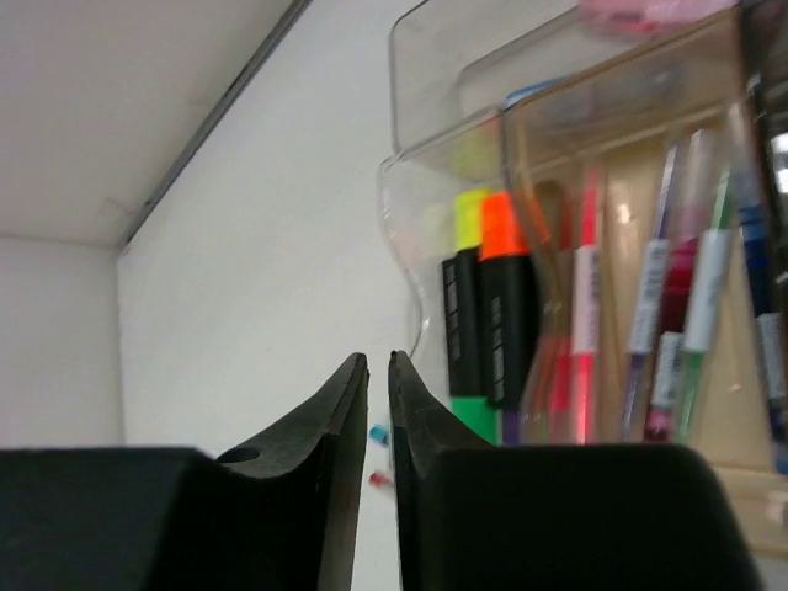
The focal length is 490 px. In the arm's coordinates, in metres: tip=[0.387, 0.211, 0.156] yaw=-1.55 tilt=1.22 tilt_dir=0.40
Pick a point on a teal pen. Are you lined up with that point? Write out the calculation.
Teal pen: at (715, 243)
Going straight down, the gripper lands at: (533, 368)
Gap right in the picture: about 0.068 m
Gap up in the picture: about 0.046 m
Picture right, in the arm's axes = (cos(yaw), sin(yaw)) = (cos(-1.55), sin(-1.55)) = (0.021, -1.000)
Picture up, in the arm's axes = (-sin(yaw), cos(yaw)) = (1.000, 0.021)
Move = gap right * picture right + gap up * picture up = 0.068 * (0.021, -1.000) + 0.046 * (1.000, 0.021) = (0.047, -0.067) m
New position = tip + move = (0.387, 0.211) + (0.047, -0.067) = (0.434, 0.144) m
Length of the move = sqrt(0.047^2 + (-0.067)^2) = 0.082 m
Lined up (within 0.02 m)? 0.082 >= 0.02, so no
